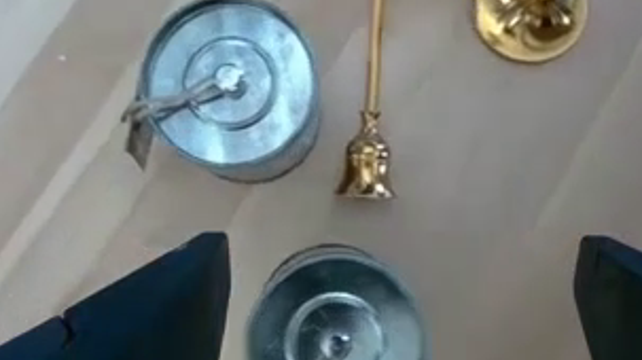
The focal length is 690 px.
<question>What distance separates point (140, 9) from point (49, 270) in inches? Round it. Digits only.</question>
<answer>6</answer>
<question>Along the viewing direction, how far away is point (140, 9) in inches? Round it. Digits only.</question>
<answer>15</answer>
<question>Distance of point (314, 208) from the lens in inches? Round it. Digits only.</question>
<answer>15</answer>
